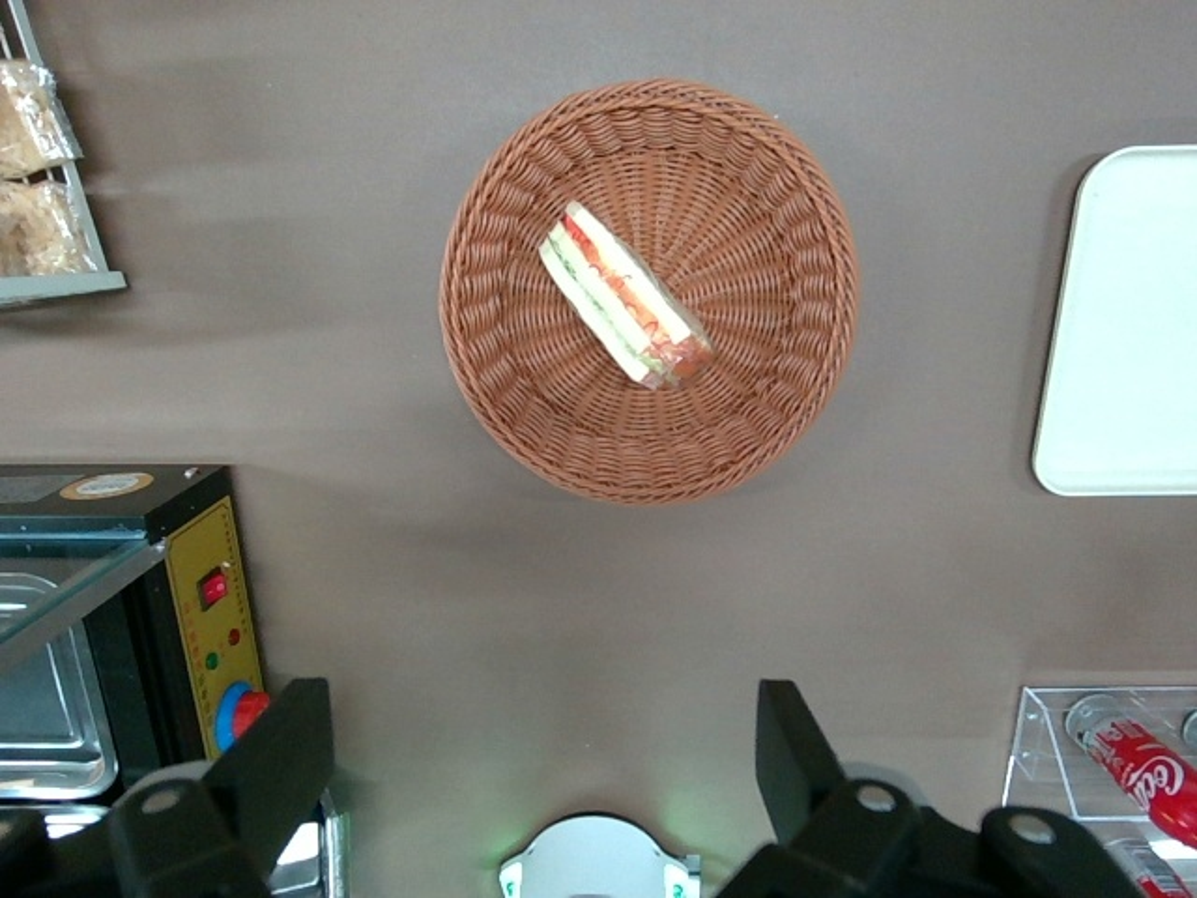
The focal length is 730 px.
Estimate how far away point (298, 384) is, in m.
0.59
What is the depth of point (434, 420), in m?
0.59
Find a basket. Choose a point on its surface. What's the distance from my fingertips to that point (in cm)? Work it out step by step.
Where the fingertips would meet: pixel (549, 691), depth ≈ 16.3 cm
Basket: pixel (713, 191), depth ≈ 52.4 cm
Ahead = object depth - fingertip depth = 52.4 - 16.3 = 36.1 cm
Right of the fingertips ≈ 9.2 cm
Down from the fingertips ≈ -24.6 cm
Distance = √(ahead² + right² + down²) = √(36.1² + 9.2² + (-24.6)²) = 44.6 cm
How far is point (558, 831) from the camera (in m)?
0.69
